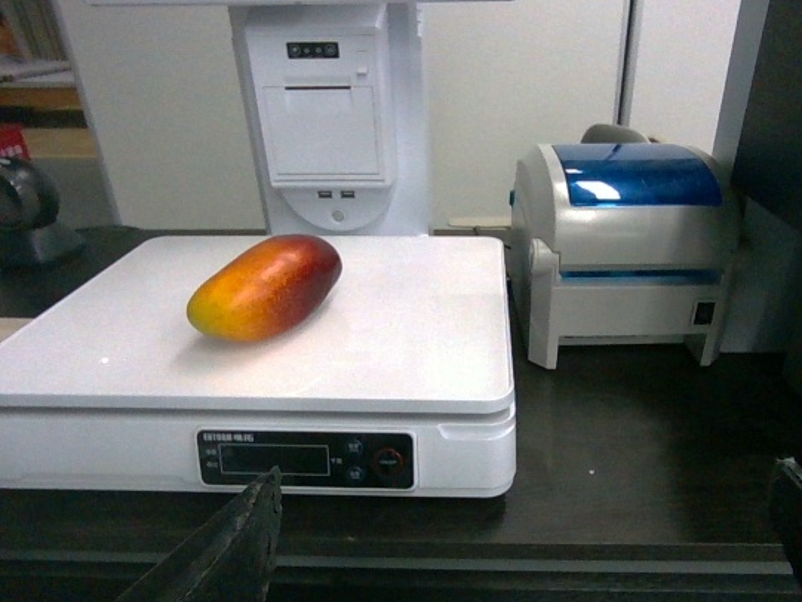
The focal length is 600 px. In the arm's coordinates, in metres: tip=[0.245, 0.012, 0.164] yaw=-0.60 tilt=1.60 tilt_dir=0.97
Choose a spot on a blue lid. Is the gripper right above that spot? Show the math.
Blue lid: pixel (644, 184)
Where the gripper would land: below the picture
Error right in the picture: about 0.131 m
Error up in the picture: about 0.417 m
Picture right, in the arm's axes = (cos(yaw), sin(yaw)) = (cos(-0.60), sin(-0.60)) = (0.825, -0.565)
Picture up, in the arm's axes = (-sin(yaw), cos(yaw)) = (0.565, 0.825)
Move = error right * picture right + error up * picture up = 0.131 * (0.825, -0.565) + 0.417 * (0.565, 0.825) = (0.344, 0.270) m
Goal = tip + move = (0.245, 0.012) + (0.344, 0.270) = (0.589, 0.282) m
Length of the move = sqrt(0.344^2 + 0.270^2) = 0.437 m
Lined up (within 0.02 m)? 0.437 >= 0.02, so no
